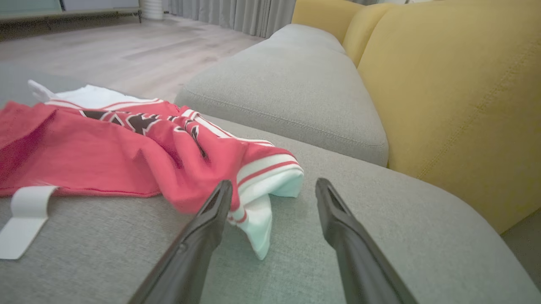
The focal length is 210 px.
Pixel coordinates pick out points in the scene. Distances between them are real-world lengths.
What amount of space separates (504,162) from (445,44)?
11.45 inches

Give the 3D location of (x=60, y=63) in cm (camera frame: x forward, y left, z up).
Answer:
(120.0, 128.5, 64.8)

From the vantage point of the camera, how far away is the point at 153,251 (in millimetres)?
151

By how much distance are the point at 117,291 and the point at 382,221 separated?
0.805 ft

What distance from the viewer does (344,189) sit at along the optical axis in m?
0.262

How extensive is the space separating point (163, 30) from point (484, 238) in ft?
9.697

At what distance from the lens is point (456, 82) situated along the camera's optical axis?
0.395 meters

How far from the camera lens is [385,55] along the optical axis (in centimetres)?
84.1

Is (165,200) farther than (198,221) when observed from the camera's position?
Yes

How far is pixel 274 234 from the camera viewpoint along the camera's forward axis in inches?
7.27

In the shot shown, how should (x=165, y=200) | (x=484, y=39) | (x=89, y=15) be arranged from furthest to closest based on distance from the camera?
(x=89, y=15) > (x=484, y=39) > (x=165, y=200)

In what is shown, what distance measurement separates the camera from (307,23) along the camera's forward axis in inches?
88.97

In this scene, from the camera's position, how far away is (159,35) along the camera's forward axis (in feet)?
6.836

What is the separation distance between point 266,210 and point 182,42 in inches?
94.99

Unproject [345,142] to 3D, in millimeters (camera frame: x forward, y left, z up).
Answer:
(475, -169, 62)

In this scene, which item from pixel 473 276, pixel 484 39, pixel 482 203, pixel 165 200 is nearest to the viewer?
pixel 165 200

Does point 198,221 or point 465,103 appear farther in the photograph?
point 465,103

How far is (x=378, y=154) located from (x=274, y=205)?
37.9 cm

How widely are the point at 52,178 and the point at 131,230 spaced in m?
0.088

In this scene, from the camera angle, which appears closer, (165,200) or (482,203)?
(165,200)

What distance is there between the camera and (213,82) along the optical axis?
20.30 inches

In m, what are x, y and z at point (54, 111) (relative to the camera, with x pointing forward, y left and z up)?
(0.193, 0.210, 0.056)

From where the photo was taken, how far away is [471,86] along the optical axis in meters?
0.362
